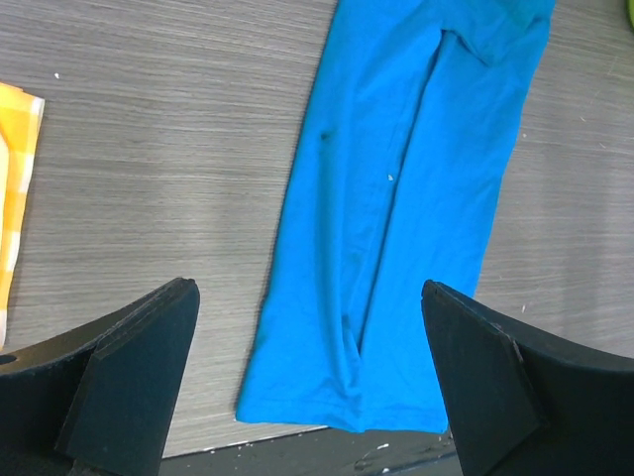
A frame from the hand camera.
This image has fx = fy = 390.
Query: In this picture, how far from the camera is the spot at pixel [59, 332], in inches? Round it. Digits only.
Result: 11
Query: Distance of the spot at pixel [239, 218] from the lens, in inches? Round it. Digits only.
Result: 12
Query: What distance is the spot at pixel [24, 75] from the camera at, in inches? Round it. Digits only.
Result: 10
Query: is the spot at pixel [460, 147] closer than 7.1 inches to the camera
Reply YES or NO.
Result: NO
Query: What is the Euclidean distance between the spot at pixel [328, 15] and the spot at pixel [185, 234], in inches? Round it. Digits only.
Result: 9
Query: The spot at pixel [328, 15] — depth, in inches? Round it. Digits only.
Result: 13
